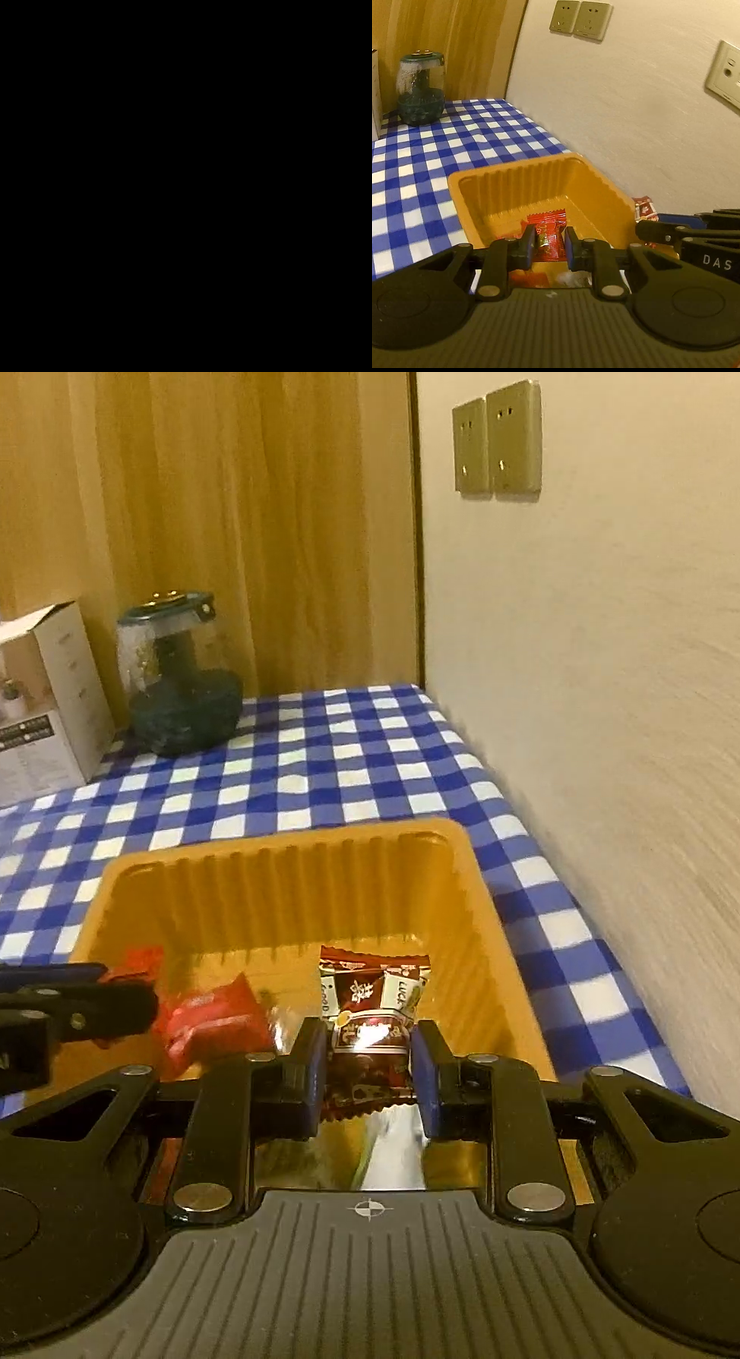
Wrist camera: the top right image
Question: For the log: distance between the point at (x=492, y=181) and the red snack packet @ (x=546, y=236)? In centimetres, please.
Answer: Straight line: 13.8 cm.

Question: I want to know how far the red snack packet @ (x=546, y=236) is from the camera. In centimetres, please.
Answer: Depth: 15.2 cm.

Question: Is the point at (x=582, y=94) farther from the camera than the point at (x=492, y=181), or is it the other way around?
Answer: Looks like the point at (x=582, y=94).

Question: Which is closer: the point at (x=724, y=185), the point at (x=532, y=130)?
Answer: the point at (x=724, y=185)

